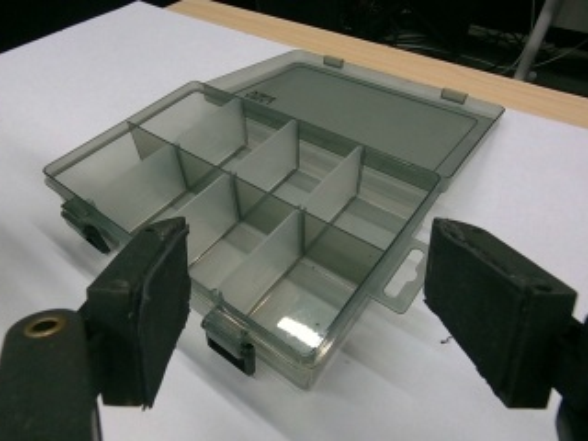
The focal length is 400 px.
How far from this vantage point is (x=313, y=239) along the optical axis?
0.708 feet

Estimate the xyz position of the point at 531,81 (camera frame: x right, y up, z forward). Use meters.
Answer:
(0.919, 0.538, 1.585)

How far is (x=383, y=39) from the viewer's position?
1.839 meters

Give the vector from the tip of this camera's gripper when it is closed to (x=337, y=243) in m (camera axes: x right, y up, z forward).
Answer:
(0.019, -0.005, 0.091)

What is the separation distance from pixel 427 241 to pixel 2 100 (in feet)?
1.316

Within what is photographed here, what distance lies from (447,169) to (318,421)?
189 millimetres

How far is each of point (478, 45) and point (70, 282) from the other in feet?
6.639

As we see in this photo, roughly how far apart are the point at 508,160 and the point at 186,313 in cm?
27.4

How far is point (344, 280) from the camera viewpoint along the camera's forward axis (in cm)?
22.2

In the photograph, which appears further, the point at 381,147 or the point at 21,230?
the point at 381,147

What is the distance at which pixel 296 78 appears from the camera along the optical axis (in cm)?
37.1

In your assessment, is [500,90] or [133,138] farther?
[500,90]

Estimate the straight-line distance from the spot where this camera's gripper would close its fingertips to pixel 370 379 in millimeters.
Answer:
107

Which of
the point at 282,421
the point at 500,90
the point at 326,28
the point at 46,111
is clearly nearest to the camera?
the point at 282,421

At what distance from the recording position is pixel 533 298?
0.221 ft

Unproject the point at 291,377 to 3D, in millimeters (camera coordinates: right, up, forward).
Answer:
(-1, -72, 182)

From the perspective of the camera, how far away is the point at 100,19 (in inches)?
19.51

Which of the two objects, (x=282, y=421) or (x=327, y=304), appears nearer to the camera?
(x=282, y=421)

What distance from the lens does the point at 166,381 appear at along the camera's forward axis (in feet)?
0.612

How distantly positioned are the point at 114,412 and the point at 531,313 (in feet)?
0.585

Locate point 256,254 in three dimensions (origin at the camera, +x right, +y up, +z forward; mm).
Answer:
(-18, -16, 189)

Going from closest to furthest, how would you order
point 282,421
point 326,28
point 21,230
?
point 282,421
point 21,230
point 326,28

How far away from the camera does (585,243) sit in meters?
0.241

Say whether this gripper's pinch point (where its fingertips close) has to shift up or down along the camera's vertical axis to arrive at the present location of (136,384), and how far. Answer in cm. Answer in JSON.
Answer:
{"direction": "down", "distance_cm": 2.2}

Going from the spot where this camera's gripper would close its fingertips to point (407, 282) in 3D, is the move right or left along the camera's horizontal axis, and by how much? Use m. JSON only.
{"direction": "right", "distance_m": 0.052}

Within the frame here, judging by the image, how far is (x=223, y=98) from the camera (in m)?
0.291

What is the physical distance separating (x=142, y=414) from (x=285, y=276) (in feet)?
0.322
